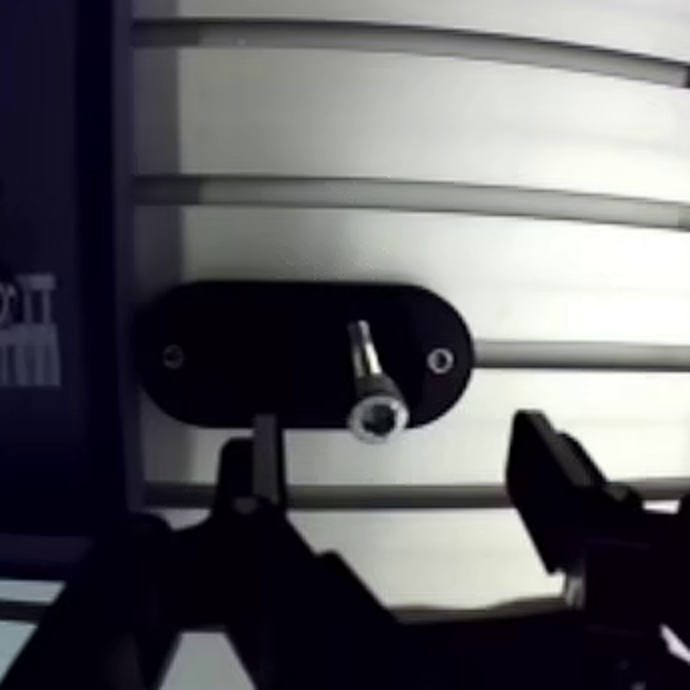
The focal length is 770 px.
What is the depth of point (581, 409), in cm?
24.9
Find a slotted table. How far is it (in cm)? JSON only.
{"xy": [423, 125], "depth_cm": 22.7}
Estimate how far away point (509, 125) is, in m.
0.227
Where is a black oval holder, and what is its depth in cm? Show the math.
Position in the image: (221, 357)
Edge pixels: (303, 281), (303, 429)
Span in the image = 429 - 281 = 148 px
Actual span: about 4.5 cm
Distance from the camera = focal length * actual span / span in the image = 770 * 4.5 / 148 = 23.4 cm
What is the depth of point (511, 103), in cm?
22.5
